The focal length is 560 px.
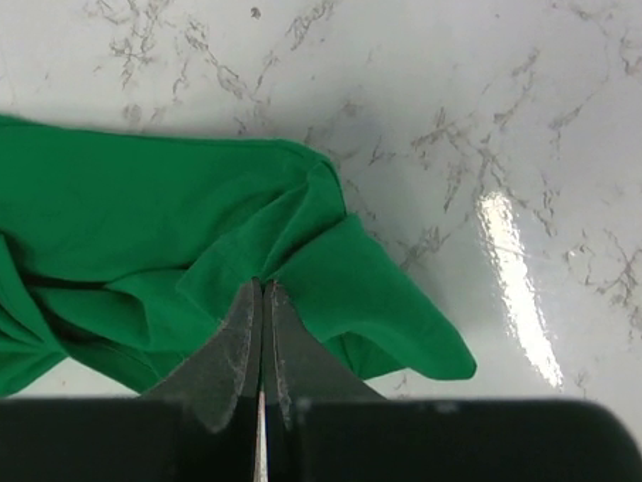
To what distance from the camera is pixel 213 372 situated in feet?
0.287

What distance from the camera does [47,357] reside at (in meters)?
0.348

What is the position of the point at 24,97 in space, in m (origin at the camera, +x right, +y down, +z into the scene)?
(-0.194, -0.094, 0.342)

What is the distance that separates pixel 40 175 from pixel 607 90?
0.320m

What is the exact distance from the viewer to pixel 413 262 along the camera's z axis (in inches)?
12.08

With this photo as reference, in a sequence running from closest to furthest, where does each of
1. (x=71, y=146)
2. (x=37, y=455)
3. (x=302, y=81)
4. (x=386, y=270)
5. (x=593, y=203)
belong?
(x=37, y=455)
(x=386, y=270)
(x=593, y=203)
(x=302, y=81)
(x=71, y=146)

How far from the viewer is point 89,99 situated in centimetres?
33.3

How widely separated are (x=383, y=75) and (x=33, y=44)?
226mm

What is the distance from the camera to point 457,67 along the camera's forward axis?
0.953 ft

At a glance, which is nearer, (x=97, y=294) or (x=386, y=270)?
(x=386, y=270)

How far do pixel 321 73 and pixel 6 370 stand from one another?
279 mm

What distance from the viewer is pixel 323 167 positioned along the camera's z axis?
292mm

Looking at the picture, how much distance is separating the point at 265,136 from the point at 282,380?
24.5cm

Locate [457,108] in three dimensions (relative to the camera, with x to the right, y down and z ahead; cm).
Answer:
(7.0, -6.9, 29.3)

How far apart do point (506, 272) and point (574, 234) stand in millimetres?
38

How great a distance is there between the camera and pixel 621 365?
11.54 inches

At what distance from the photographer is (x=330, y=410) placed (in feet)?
0.113

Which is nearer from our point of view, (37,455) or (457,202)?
(37,455)

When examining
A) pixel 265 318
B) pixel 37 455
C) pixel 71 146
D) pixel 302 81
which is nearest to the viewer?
pixel 37 455

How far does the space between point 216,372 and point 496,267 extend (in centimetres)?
23.7

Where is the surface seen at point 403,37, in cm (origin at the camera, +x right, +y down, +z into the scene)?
(4.3, -10.8, 29.4)

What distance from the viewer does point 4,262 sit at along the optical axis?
1.064 ft

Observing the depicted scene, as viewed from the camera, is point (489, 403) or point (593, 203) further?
point (593, 203)
